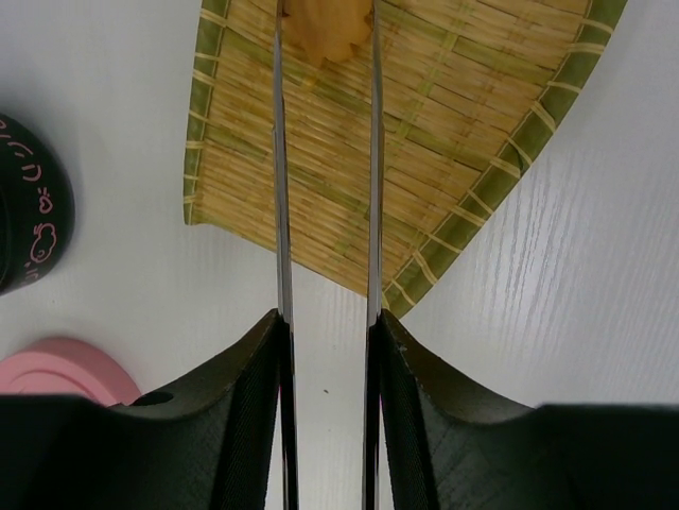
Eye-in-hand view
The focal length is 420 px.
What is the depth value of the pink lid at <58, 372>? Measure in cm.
28.1 cm.

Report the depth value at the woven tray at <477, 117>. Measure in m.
0.193 m.

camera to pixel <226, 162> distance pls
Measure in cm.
21.1 cm.

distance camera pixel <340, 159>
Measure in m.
0.212 m.

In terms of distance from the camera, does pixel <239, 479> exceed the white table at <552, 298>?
No.

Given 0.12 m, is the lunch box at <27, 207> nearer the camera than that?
No.

